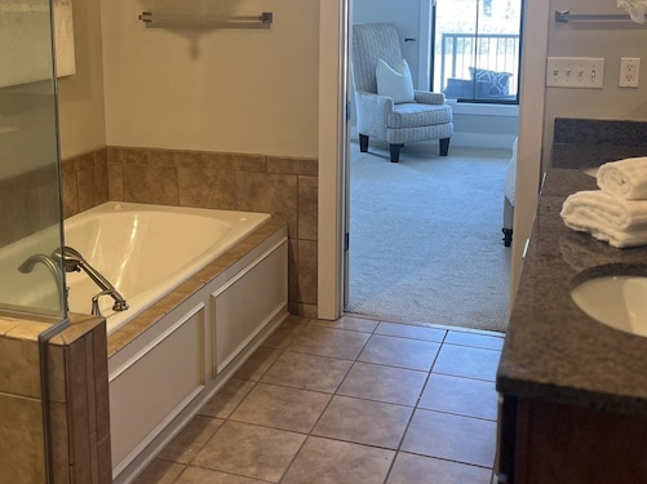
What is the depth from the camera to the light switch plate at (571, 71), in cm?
303.9
